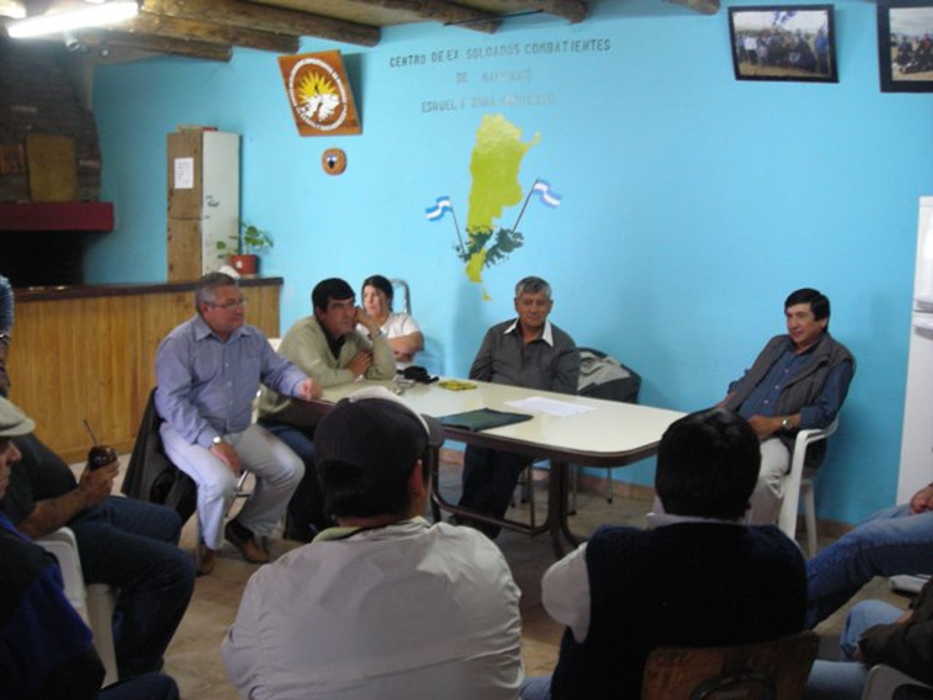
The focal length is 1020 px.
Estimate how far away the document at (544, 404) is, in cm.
429.9
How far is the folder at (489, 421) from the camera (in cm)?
400.4
